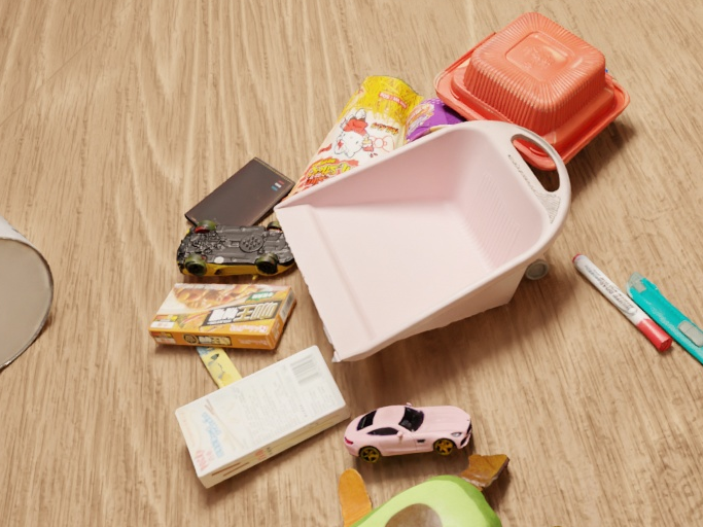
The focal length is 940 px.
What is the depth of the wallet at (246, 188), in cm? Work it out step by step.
Endpoints: (192, 225), (267, 164)
True size ≈ 12.4 cm
Size in pixels = √((267 − 192)² + (225 − 164)²) = 97 px
Depth = focal length × true size ÷ size in pixels = 940 × 12.4 ÷ 97 = 120.2 cm
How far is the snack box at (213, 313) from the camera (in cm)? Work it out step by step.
Endpoints: (156, 311), (288, 318)
True size ≈ 14.9 cm
Size in pixels = √((288 − 156)² + (318 − 311)²) = 132 px
Depth = focal length × true size ÷ size in pixels = 940 × 14.9 ÷ 132 = 106.1 cm
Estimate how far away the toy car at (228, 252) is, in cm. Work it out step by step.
Endpoints: (176, 253), (292, 253)
True size ≈ 13.7 cm
Size in pixels = 292 − 176 = 116 px
Depth = focal length × true size ÷ size in pixels = 940 × 13.7 ÷ 116 = 111.0 cm
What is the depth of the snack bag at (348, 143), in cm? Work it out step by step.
Endpoints: (370, 76), (295, 194)
True size ≈ 17.5 cm
Size in pixels = √((370 − 295)² + (194 − 76)²) = 140 px
Depth = focal length × true size ÷ size in pixels = 940 × 17.5 ÷ 140 = 117.5 cm
